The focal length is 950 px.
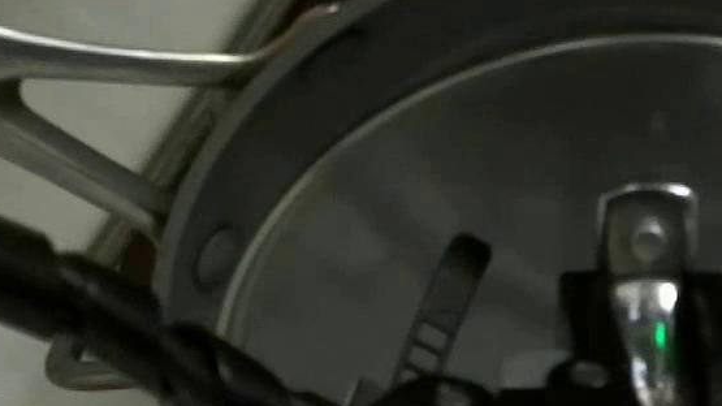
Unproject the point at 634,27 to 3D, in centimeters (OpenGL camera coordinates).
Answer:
(5.1, 3.3, -17.6)

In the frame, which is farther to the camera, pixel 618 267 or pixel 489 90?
pixel 489 90

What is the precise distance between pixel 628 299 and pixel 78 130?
0.189m

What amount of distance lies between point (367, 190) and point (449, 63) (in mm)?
33

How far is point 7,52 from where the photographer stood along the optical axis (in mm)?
178

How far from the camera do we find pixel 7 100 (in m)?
0.185

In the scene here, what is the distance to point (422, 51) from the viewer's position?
0.183 meters

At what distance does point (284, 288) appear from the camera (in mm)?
212

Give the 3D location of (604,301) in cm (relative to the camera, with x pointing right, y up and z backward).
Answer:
(3.9, -1.6, -14.9)

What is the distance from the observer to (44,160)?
0.626ft

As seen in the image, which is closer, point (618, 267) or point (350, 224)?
point (618, 267)

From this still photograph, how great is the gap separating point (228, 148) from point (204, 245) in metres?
0.023

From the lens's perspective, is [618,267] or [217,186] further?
[217,186]

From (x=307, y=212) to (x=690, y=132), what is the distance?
0.081 metres

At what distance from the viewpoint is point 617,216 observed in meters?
0.166

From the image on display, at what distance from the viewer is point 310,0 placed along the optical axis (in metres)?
0.262

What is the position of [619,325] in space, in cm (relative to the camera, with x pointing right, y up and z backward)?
(4.0, -1.9, -14.2)

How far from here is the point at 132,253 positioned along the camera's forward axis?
0.304 m

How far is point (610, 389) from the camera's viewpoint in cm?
12.0

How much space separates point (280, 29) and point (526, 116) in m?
0.100

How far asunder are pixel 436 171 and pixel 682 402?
7.6cm
